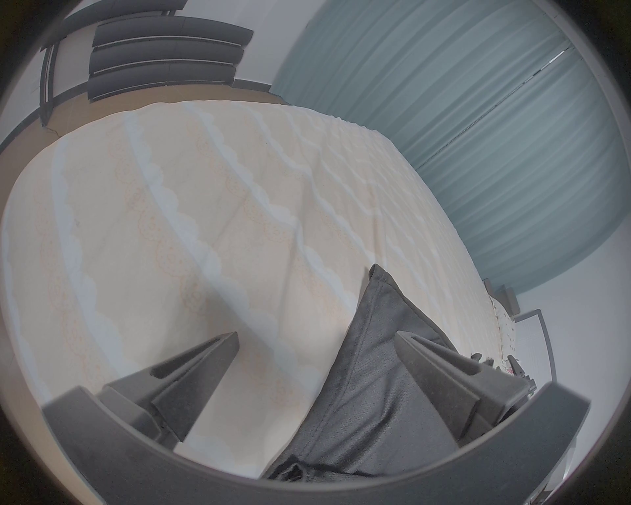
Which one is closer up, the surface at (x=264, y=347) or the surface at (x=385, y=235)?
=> The surface at (x=264, y=347).
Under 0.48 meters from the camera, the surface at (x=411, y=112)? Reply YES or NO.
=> NO.
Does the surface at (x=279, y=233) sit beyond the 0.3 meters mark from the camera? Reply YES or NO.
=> NO.
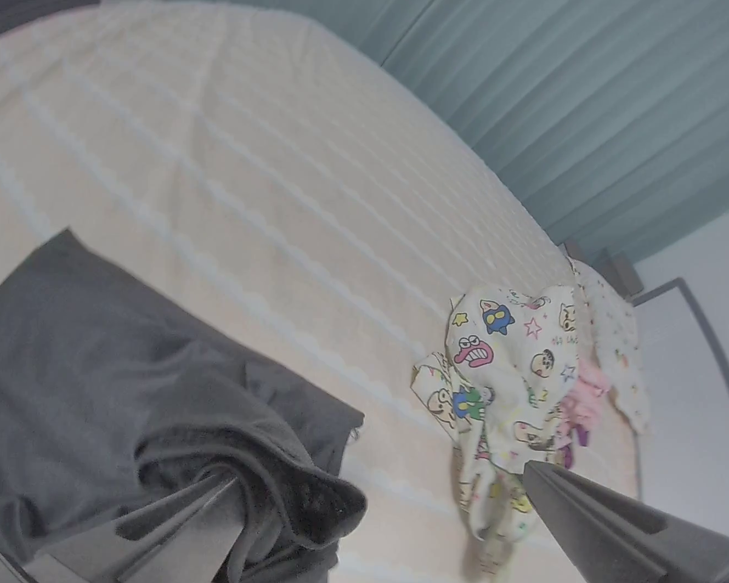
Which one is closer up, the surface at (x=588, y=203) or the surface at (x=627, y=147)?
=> The surface at (x=627, y=147).
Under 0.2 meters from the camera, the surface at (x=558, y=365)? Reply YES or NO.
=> NO.
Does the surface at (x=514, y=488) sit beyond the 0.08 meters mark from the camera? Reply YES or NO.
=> YES.
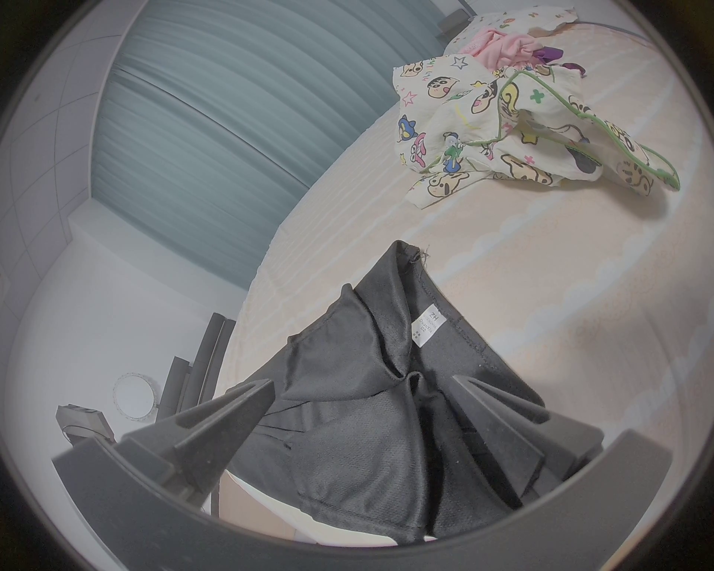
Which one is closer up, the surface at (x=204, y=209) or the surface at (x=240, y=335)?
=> The surface at (x=240, y=335).
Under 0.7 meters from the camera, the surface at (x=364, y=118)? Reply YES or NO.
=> NO.
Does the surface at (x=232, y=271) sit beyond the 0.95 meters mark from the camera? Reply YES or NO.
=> YES.
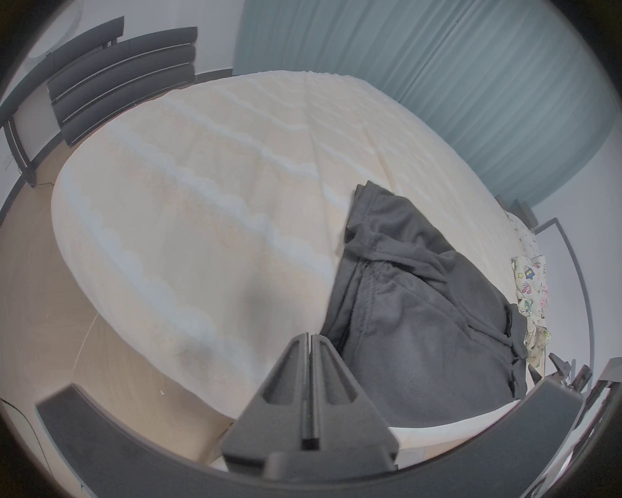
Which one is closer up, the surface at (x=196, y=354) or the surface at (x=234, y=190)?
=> The surface at (x=196, y=354).
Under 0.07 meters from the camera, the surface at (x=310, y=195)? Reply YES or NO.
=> NO.
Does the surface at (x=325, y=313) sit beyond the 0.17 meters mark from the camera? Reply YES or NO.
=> NO.
